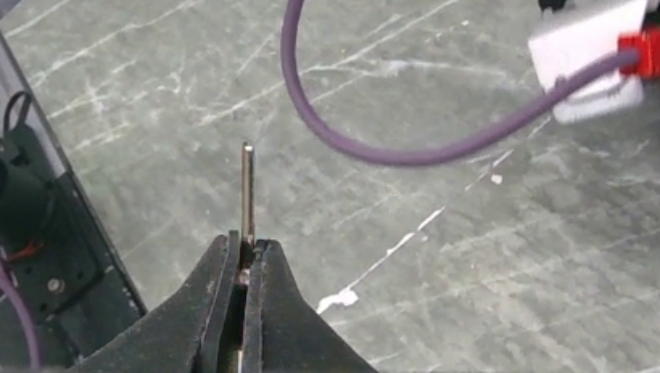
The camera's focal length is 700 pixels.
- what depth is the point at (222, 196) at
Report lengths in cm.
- About 54.1 cm from the camera.
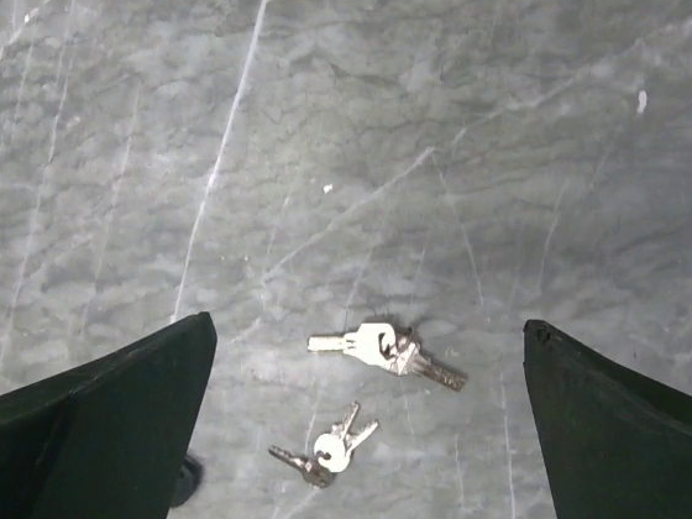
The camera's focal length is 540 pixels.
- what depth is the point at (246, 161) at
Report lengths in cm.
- About 23.2 cm from the camera.
